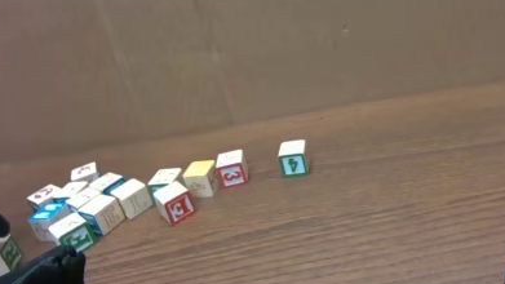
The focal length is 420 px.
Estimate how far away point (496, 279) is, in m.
0.30
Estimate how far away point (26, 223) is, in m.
0.51
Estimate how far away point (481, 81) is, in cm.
61.3
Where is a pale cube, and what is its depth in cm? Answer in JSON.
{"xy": [133, 196], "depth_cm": 46.7}
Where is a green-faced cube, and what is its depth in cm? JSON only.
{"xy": [293, 164], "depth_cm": 47.8}
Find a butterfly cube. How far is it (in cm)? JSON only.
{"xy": [230, 162], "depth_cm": 48.3}
